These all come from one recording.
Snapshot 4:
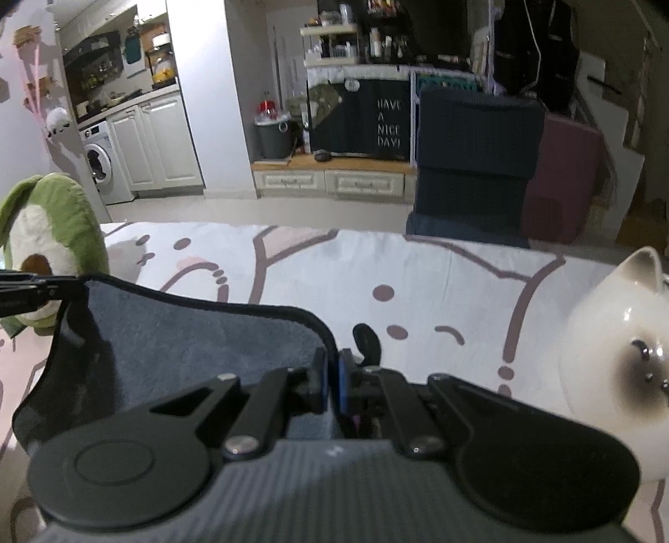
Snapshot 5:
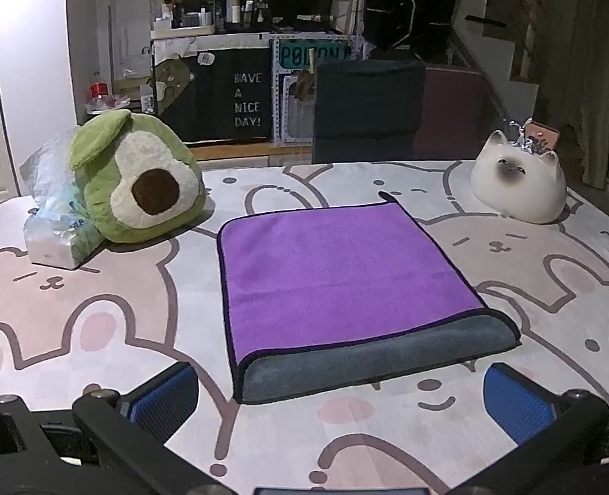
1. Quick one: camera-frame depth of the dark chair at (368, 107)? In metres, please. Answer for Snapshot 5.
Approximately 1.4m.
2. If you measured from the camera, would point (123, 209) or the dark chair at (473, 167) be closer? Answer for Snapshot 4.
That would be the dark chair at (473, 167).
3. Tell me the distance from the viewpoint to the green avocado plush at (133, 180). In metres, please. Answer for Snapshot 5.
0.6m, roughly.
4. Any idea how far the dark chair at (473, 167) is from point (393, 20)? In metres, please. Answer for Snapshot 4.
I get 1.2m.
